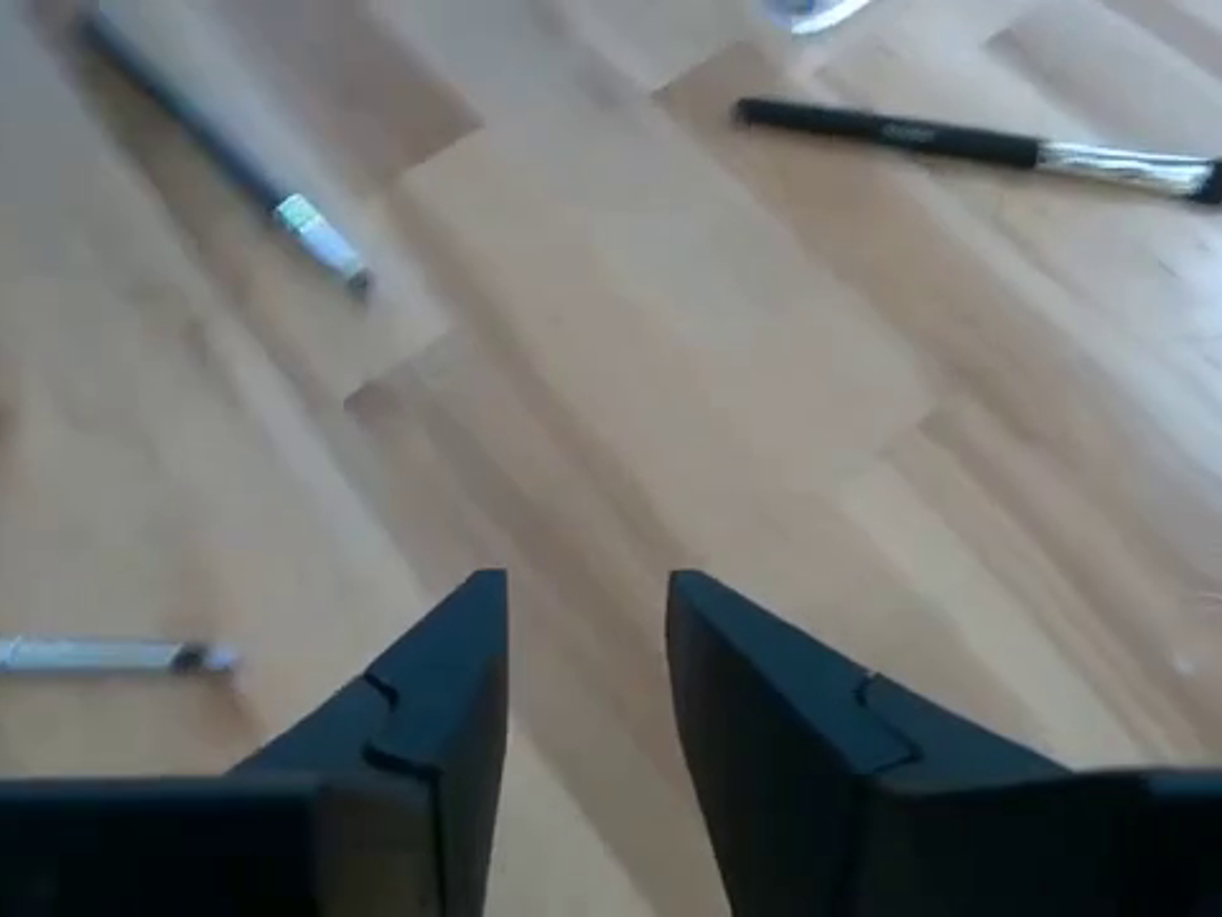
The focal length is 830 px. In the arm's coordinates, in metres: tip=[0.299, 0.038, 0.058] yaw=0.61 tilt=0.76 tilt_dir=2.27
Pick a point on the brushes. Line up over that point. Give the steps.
Brushes: at (225, 154)
Spot straight below the gripper: (599, 677)
Gap right in the image ~ -0.101 m
Gap up in the image ~ 0.142 m
Image right, in the arm's axes = (cos(yaw), sin(yaw)) = (cos(0.61), sin(0.61)) = (0.820, 0.573)
Image up, in the arm's axes = (-sin(yaw), cos(yaw)) = (-0.573, 0.820)
Move = gap right * image right + gap up * image up = -0.101 * (0.820, 0.573) + 0.142 * (-0.573, 0.820) = (-0.164, 0.059) m
New position = tip + move = (0.299, 0.038) + (-0.164, 0.059) = (0.135, 0.097) m
Distance to move = sqrt((-0.164)**2 + 0.059**2) = 0.174 m
Lined up to begin with (within 0.02 m)? 0.174 >= 0.02, so no
